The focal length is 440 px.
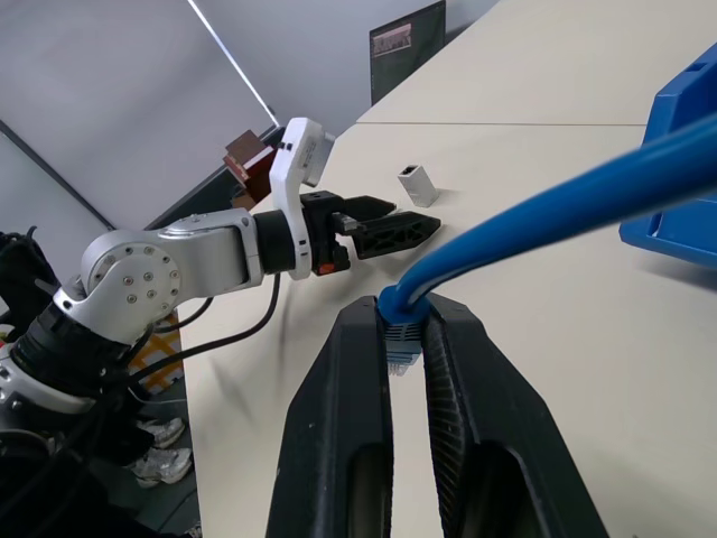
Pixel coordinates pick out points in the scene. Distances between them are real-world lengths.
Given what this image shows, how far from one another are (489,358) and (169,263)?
9.64 inches

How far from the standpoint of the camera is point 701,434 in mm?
157

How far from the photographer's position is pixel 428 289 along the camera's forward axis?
0.242ft

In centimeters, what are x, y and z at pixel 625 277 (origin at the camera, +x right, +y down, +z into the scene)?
(13.7, 0.5, 22.0)

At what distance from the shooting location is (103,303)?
0.856ft

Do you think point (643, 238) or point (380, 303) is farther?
point (643, 238)

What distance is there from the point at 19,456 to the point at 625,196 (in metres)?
0.330

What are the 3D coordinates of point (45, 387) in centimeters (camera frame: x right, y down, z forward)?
(-18.6, 7.2, 26.4)

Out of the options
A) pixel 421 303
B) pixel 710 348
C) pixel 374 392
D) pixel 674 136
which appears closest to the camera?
pixel 674 136

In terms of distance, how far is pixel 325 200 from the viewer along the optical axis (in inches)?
12.62

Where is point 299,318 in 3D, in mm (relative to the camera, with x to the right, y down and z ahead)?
(-45, 43, 373)

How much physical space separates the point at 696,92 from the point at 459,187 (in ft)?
0.643

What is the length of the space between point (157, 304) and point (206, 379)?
137mm

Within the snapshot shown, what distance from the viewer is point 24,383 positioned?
0.856 feet

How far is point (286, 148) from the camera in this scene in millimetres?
303

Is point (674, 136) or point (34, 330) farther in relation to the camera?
point (34, 330)

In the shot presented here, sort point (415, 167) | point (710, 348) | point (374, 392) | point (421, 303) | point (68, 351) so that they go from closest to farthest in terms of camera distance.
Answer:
point (374, 392)
point (421, 303)
point (710, 348)
point (68, 351)
point (415, 167)

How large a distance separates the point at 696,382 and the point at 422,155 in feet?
1.089

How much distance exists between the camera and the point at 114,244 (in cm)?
25.8

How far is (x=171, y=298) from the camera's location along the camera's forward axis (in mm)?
282

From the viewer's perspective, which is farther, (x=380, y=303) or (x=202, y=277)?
(x=202, y=277)

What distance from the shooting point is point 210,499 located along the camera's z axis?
28.5cm

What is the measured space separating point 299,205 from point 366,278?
0.088m
